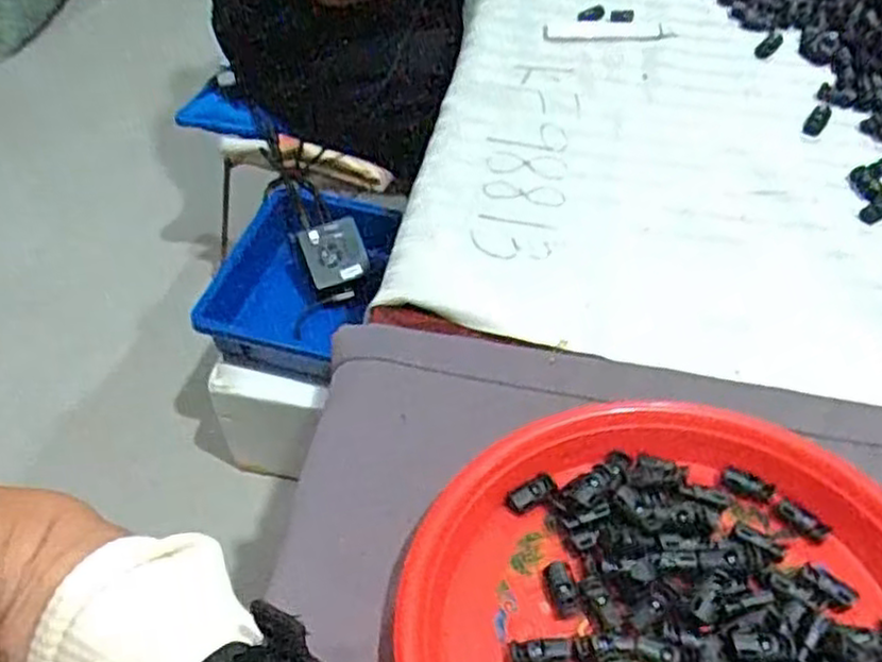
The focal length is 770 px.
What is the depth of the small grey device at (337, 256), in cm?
90.9
